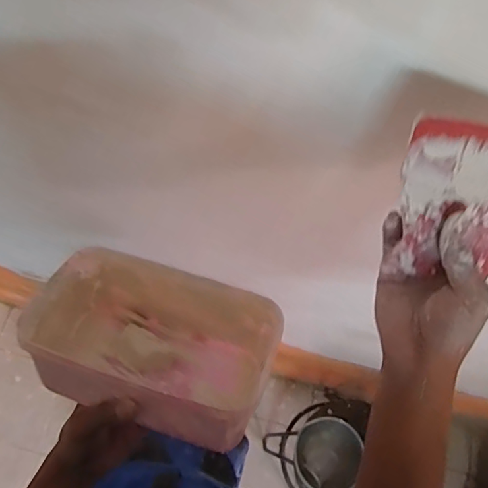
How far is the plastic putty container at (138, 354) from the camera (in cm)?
40.9
